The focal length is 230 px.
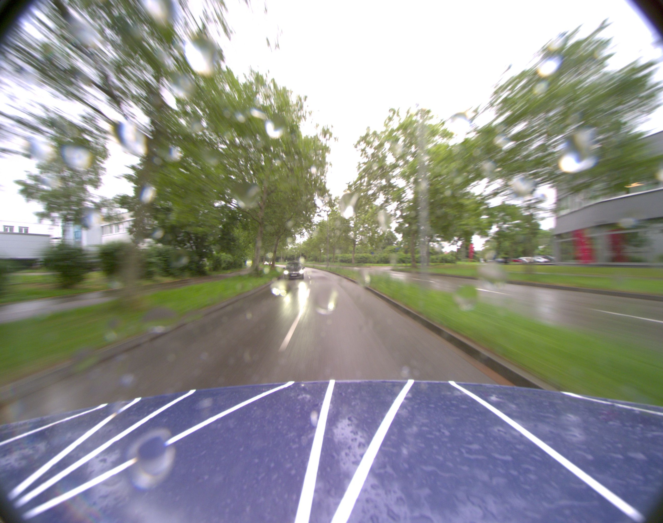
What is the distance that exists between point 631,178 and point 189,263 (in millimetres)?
28960

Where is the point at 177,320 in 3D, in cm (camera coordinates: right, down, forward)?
(-438, 158, 656)

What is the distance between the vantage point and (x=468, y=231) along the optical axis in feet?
71.0

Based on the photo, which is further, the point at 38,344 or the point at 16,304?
the point at 16,304

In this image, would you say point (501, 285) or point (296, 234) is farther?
point (296, 234)

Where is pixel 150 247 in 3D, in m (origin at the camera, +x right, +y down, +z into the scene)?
(-27.18, -2.53, 34.65)

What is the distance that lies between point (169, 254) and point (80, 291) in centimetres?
812

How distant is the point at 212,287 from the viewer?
46.5 ft

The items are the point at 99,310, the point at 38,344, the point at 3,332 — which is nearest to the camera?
the point at 38,344

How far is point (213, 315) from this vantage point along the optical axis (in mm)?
7959

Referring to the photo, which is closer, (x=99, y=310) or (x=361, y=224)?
(x=99, y=310)

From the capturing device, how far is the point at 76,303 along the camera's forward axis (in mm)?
9681

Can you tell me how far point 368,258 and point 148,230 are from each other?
194 ft

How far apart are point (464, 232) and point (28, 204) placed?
42365 mm

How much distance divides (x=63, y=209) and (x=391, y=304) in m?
31.2

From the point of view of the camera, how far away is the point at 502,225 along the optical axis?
132ft

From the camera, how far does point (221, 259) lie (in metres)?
31.5

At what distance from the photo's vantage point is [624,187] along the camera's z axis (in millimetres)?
11672

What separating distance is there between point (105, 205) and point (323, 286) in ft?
81.4

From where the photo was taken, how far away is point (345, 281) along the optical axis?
1975 cm

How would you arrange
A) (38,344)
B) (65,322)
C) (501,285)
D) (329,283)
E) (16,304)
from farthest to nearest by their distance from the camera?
(329,283) > (501,285) > (16,304) > (65,322) > (38,344)

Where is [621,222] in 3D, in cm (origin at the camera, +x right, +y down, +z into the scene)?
(1996, -287, 1611)

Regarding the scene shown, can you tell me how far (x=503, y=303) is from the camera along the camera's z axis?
336 inches
